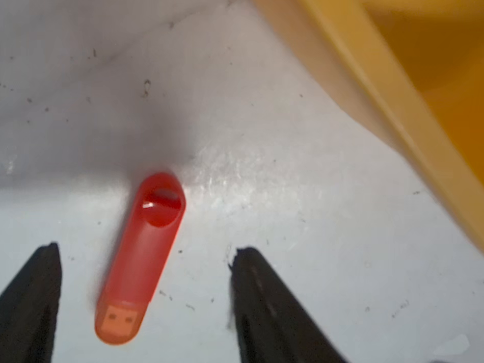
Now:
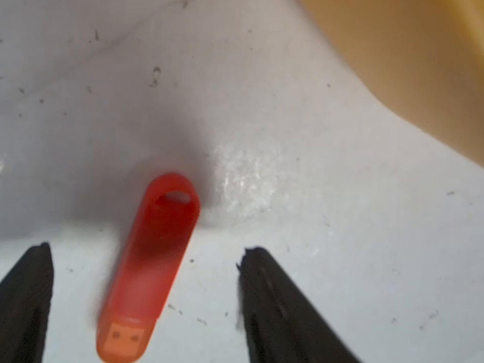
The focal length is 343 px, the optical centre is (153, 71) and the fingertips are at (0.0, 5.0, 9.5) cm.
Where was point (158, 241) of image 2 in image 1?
[150, 233]
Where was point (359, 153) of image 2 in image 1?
[331, 156]
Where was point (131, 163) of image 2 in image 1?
[125, 164]
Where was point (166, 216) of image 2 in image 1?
[156, 211]
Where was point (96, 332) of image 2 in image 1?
[94, 314]
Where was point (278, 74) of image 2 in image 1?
[255, 86]
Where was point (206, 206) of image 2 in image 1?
[192, 203]
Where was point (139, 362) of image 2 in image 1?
[133, 341]
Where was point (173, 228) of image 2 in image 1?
[163, 222]
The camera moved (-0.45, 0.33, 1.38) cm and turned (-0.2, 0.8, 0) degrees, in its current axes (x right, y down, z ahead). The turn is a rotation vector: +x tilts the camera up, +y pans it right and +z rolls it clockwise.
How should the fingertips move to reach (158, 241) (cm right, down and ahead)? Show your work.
Same point in image 1: (150, 233)
Lens distortion: small
With the camera's turn undone = (150, 233) rotated by (0.2, -0.8, 0) degrees = (145, 232)
Shift in x = 145 − 158 = -13 px
Pixels from centre = 145 − 153 = -8 px
Depth = (focal length × move right − pixels from centre × move ahead) / shift = (343 × (-0.45) − (-8) × 1.38) / (-13) = (-154.35 − (-11.04)) / (-13) = -143.31 / (-13) = 11.0 cm
Right of the camera ≈ 0.2 cm
Down from the camera ≈ 5.1 cm
From the fingertips = (right, down, depth) − fingertips = (0.2, 5.1, 11.0) − (0.0, 5.0, 9.5) = (0.2, 0.1, 1.5) cm
Between the fingers? maybe
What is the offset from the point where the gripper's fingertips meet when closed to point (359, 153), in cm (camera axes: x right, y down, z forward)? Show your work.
Same point in image 1: (331, 156)
Lens distortion: small
With the camera's turn undone = (331, 156) rotated by (0.2, -0.8, 0) degrees = (325, 154)
Shift in x = 325 − 359 = -34 px
Pixels from centre = 325 − 153 = 172 px
Depth = (focal length × move right − pixels from centre × move ahead) / shift = (343 × (-0.45) − 172 × 1.38) / (-34) = (-154.35 − 237.36) / (-34) = -391.71 / (-34) = 11.5 cm
Right of the camera = (x − centre x) × depth / focal length = (359 − 153) × 11.5 / 343 = 6.9 cm
Down from the camera = (y − centre y) × depth / focal length = (153 − 71) × 11.5 / 343 = 2.7 cm
From the fingertips = (right, down, depth) − fingertips = (6.9, 2.7, 11.5) − (0.0, 5.0, 9.5) = (6.9, -2.3, 2.0) cm
Between the fingers? no
